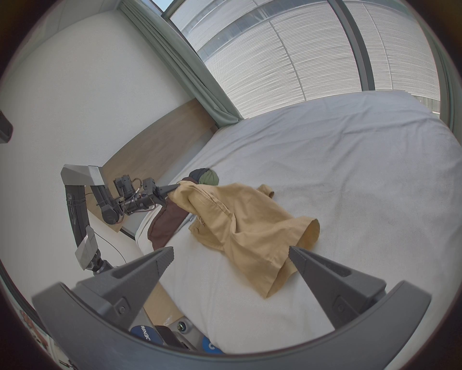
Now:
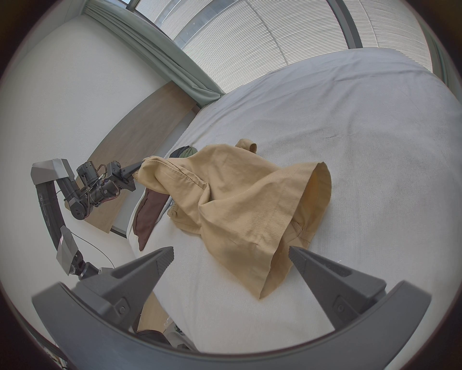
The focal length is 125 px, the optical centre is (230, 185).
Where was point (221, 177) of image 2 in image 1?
[245, 212]
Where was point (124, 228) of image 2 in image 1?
[133, 230]
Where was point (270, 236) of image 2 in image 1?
[279, 258]
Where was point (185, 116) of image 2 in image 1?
[204, 134]
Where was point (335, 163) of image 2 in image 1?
[326, 214]
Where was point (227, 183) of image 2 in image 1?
[250, 217]
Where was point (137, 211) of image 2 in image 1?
[155, 220]
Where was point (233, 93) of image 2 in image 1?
[251, 121]
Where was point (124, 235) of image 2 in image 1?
[132, 237]
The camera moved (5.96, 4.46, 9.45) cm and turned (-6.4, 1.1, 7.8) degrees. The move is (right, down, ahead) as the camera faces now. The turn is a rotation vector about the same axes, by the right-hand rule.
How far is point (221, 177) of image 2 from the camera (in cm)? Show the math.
Match in image 1: (245, 212)
Lens distortion: small
Corrected for the turn = (245, 212) rotated by (6.4, -1.1, -7.8) degrees = (245, 196)
Disparity in x = 245 - 221 = 24 px
Pixels from centre = 245 - 230 = 15 px
Depth = (focal length · move right - pixels from centre · move ahead) / disparity = (125 · 5.96 - 15 · 9.45) / 24 = (745 - 141.75) / 24 = 603.25 / 24 = 25.1 cm
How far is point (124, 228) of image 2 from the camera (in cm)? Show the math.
Match in image 1: (133, 230)
Lens distortion: too large to triangulate
Estimated depth ≈ 73.1 cm
